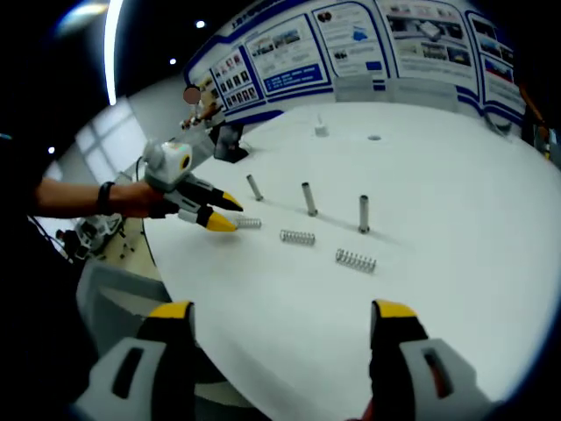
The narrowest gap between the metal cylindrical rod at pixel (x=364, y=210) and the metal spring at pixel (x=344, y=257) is 3.7 cm.
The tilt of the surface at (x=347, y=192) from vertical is 90°.
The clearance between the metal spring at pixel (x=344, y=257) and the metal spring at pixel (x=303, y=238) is 4.0 cm.
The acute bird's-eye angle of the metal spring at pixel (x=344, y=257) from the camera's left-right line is 37°.
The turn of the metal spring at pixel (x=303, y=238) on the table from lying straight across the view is 24°.
